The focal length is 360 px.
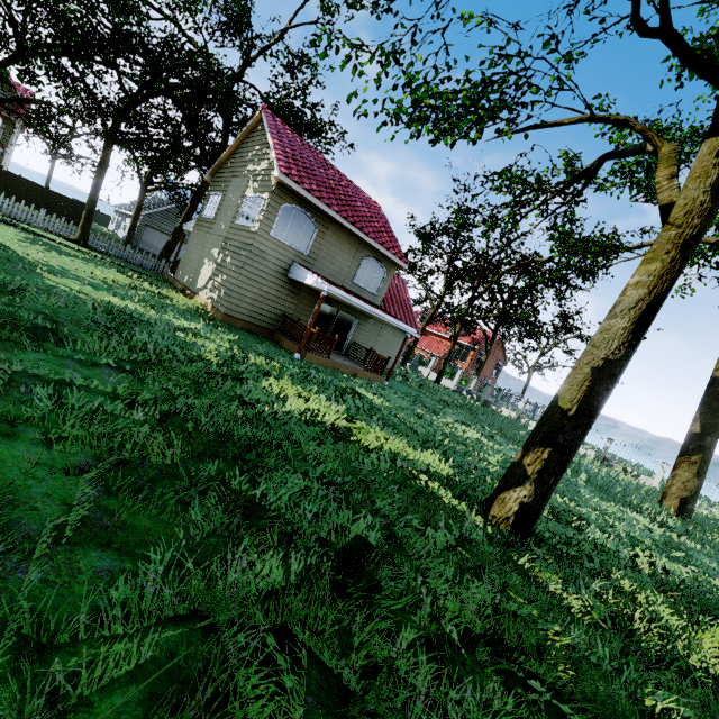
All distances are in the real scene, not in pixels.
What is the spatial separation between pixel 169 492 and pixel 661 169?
32.0 feet

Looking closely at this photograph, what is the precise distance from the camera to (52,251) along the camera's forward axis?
13.6 meters

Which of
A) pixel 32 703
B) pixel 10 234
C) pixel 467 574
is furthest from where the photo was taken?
pixel 10 234

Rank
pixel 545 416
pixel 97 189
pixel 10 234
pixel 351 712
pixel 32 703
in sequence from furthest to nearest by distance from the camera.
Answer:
pixel 97 189, pixel 10 234, pixel 545 416, pixel 351 712, pixel 32 703

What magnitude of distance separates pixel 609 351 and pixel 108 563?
7.02 meters

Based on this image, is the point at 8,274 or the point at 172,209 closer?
the point at 8,274

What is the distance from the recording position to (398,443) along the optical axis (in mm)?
8164

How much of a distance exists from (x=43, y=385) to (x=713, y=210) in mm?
10085

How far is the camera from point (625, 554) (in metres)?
7.41

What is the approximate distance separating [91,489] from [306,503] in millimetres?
1945

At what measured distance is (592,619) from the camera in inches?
177

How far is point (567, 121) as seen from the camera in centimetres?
805

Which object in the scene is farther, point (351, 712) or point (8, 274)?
point (8, 274)

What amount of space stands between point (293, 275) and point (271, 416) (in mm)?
10567

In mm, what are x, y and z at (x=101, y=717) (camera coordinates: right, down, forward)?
(-1176, 1632, 1640)

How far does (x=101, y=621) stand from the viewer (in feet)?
6.75

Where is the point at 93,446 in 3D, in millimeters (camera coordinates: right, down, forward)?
(-2536, 831, 3432)

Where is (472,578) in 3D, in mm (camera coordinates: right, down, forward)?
(1319, 2552, 4199)

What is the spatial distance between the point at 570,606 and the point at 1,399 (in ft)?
22.4

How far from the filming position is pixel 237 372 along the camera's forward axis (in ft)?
25.5

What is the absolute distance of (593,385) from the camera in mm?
5973

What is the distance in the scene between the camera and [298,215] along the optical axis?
15.4 meters

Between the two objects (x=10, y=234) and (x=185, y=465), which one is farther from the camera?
(x=10, y=234)
